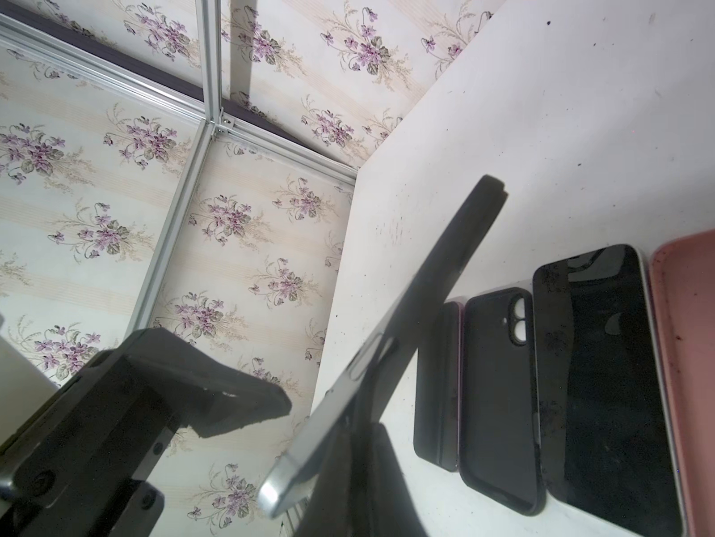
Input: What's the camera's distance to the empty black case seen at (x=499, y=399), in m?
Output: I'd estimate 0.245 metres.
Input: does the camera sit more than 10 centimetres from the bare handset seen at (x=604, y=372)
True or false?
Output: True
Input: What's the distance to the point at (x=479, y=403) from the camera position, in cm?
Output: Depth: 26.2 centimetres.
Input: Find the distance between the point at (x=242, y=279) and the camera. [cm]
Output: Maybe 73.2 centimetres.
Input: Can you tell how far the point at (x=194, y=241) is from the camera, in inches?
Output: Close to 27.7 inches.
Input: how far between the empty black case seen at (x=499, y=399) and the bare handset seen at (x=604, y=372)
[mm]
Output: Roughly 82 millimetres in a straight line.
